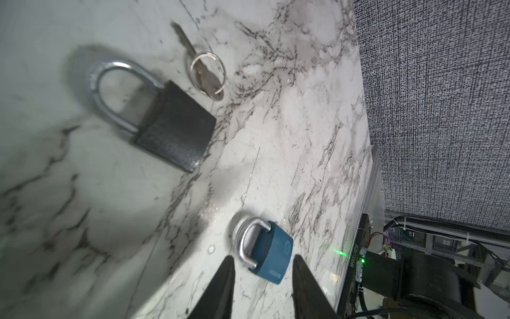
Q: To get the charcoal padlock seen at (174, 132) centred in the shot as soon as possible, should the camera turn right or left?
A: Left
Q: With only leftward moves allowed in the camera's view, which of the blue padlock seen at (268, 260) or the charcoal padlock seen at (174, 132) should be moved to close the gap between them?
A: The blue padlock
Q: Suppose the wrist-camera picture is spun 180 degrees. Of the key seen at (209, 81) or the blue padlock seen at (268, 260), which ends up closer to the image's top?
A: The blue padlock
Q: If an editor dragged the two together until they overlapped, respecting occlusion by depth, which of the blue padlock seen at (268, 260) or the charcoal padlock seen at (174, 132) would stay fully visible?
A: The charcoal padlock
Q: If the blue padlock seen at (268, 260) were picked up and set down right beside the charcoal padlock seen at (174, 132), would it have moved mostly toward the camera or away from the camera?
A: Toward the camera
